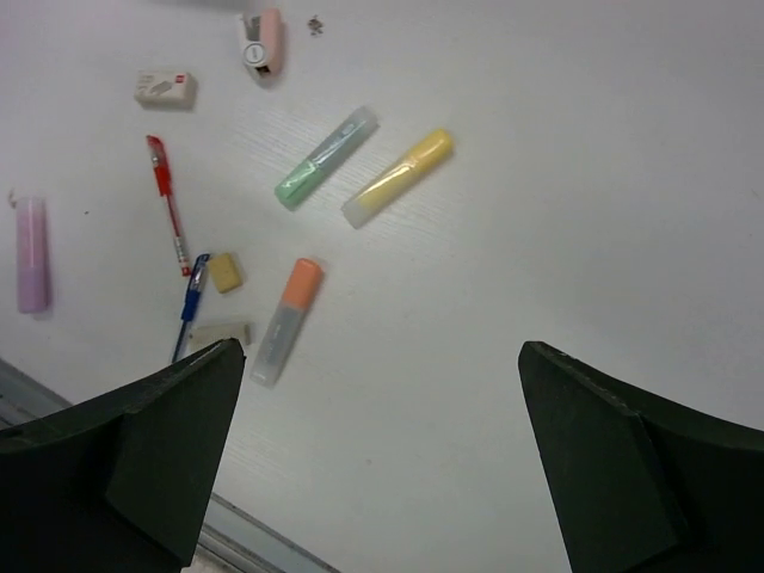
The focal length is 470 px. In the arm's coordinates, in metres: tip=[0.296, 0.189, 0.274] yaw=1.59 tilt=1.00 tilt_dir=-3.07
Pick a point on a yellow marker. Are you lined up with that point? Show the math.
Yellow marker: pixel (420, 160)
Spot straight below the gripper: (412, 350)
Offset right in the picture: about 0.011 m
Offset up in the picture: about 0.168 m
Picture right, in the arm's axes = (cos(yaw), sin(yaw)) = (cos(1.59), sin(1.59)) = (-0.019, 1.000)
Picture up, in the arm's axes = (-sin(yaw), cos(yaw)) = (-1.000, -0.019)
Move = offset right * picture right + offset up * picture up = 0.011 * (-0.019, 1.000) + 0.168 * (-1.000, -0.019) = (-0.168, 0.008) m
New position = tip + move = (0.296, 0.189) + (-0.168, 0.008) = (0.128, 0.197) m
Length of the move = sqrt((-0.168)^2 + 0.008^2) = 0.168 m
Lined up (within 0.02 m)? 0.168 >= 0.02, so no
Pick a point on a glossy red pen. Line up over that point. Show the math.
Glossy red pen: pixel (155, 143)
Spot straight below the gripper: (412, 350)
Offset right in the picture: about -0.248 m
Offset up in the picture: about 0.204 m
Picture right, in the arm's axes = (cos(yaw), sin(yaw)) = (cos(1.59), sin(1.59)) = (-0.019, 1.000)
Picture up, in the arm's axes = (-sin(yaw), cos(yaw)) = (-1.000, -0.019)
Move = offset right * picture right + offset up * picture up = -0.248 * (-0.019, 1.000) + 0.204 * (-1.000, -0.019) = (-0.199, -0.252) m
New position = tip + move = (0.296, 0.189) + (-0.199, -0.252) = (0.097, -0.063) m
Length of the move = sqrt((-0.199)^2 + (-0.252)^2) = 0.321 m
Already lined up (within 0.02 m)? 0.321 >= 0.02, so no
